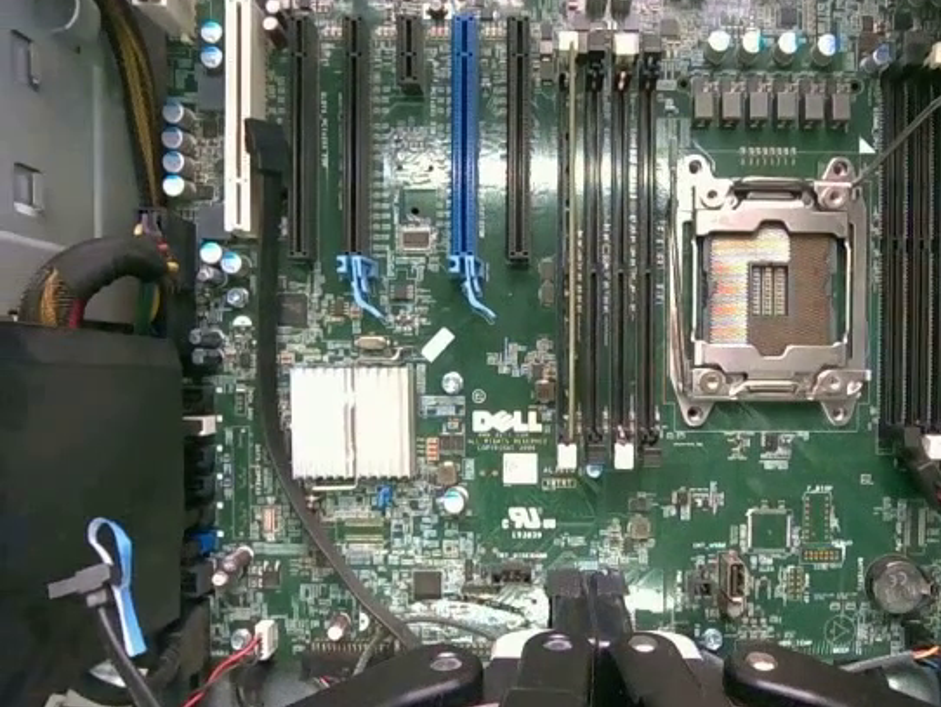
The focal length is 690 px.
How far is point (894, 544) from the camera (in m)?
0.267
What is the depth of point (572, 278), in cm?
26.0
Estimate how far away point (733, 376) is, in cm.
26.1
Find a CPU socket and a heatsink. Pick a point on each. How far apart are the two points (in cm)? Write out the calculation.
CPU socket: pixel (766, 251), depth ≈ 26.1 cm
Heatsink: pixel (349, 412), depth ≈ 25.5 cm
Gap across the image ≈ 16.9 cm
Depth gap = 26.1 − 25.5 = 0.6 cm
Total distance = √(gap across the image² + depth gap²) = √(16.9² + 0.6²) = 16.9 cm
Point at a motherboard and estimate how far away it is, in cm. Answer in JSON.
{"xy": [618, 311], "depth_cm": 26.1}
